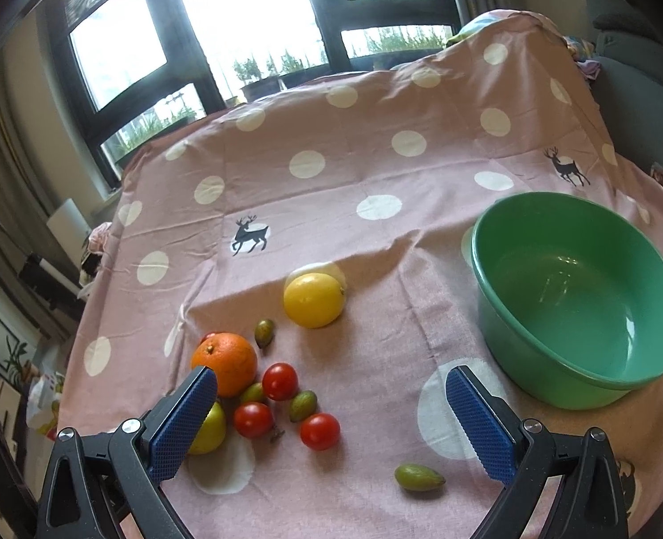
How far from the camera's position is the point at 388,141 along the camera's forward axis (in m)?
0.477

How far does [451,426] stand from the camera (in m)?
0.144

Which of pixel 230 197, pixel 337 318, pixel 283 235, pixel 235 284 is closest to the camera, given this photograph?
pixel 337 318

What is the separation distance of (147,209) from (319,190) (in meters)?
0.363

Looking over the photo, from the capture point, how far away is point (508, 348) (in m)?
0.134

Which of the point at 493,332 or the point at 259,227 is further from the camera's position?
the point at 259,227

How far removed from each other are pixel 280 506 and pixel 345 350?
0.144m

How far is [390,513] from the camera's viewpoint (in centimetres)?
11.8

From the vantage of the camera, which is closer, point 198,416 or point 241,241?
point 198,416

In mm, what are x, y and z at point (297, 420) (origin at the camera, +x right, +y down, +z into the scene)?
(-26, 116, 187)

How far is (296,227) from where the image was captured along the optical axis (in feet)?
1.298

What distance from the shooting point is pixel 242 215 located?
17.76 inches

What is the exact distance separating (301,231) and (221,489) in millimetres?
328

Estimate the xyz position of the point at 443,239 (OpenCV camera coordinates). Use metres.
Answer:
(0.115, -0.032, 0.265)

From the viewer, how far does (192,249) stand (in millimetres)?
429

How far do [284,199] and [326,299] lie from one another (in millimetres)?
271

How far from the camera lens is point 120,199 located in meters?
0.479

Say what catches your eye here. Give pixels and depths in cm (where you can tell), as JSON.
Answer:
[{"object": "pear", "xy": [211, 432], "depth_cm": 17.6}, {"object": "tomatoes", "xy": [319, 432], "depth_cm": 16.3}, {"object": "empty green bowl", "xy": [601, 383]}]
